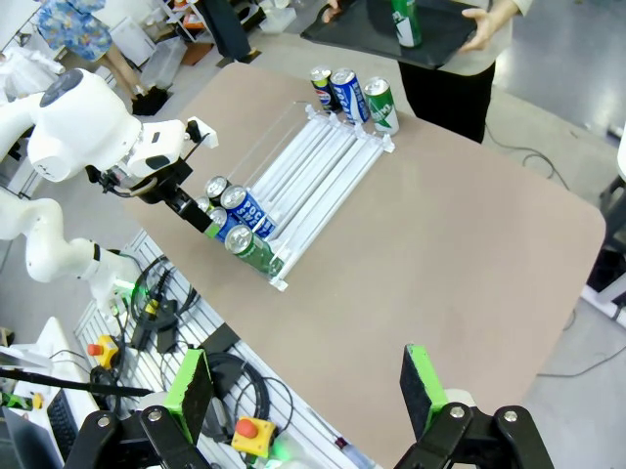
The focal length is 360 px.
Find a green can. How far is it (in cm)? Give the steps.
Location: (242, 243)
Endpoints: (247, 262), (262, 239)
Size in pixels = √((262 − 247)² + (262 − 239)²) = 27 px
Real size ≈ 4.7 cm
Distance from the camera = focal length × real size ÷ size in pixels = 360 × 4.7 ÷ 27 = 62.7 cm
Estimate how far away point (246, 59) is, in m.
2.596
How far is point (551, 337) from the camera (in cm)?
47.8
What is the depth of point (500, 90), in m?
1.713
